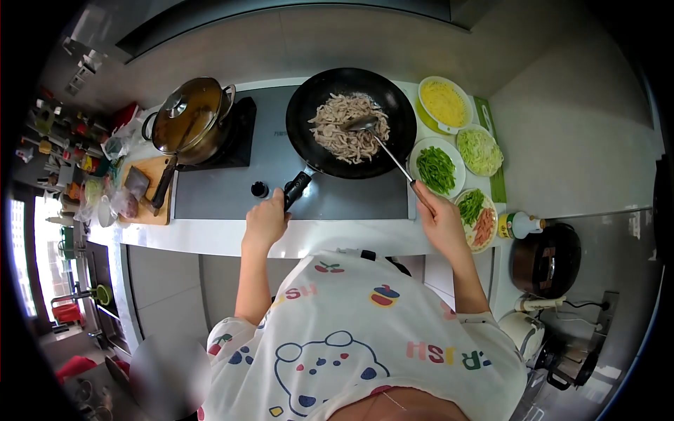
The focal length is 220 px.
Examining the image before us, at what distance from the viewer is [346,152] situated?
1.769ft

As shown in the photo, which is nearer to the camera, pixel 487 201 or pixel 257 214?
pixel 257 214

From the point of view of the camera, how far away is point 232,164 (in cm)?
56.0

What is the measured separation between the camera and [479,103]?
66.9 centimetres

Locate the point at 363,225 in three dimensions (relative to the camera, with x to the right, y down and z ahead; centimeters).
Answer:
(5.8, 4.4, 61.1)

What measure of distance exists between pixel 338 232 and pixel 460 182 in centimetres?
41.5

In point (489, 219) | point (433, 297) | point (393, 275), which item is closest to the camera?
point (433, 297)

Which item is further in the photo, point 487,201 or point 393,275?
point 487,201

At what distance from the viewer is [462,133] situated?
62.7 cm

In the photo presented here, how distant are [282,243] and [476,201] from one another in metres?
0.610

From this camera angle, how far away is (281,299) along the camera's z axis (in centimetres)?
29.2

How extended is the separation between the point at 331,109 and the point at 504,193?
26.83 inches

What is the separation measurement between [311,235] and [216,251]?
356 millimetres

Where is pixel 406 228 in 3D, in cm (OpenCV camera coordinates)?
(19.4, 5.7, 63.1)

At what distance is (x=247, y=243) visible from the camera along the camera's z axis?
1.128 feet

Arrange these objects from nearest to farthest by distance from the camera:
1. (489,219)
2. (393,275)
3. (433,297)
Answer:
(433,297), (393,275), (489,219)

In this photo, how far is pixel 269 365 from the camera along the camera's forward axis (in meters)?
0.181

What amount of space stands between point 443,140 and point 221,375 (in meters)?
0.766

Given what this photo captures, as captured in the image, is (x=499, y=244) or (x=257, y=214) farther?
(x=499, y=244)

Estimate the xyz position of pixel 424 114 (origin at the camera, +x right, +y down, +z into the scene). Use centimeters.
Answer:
(26.4, -30.6, 60.9)

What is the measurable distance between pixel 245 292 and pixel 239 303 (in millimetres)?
32

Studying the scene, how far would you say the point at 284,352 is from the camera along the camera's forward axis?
20.1 cm

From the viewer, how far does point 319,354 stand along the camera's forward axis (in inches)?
7.87
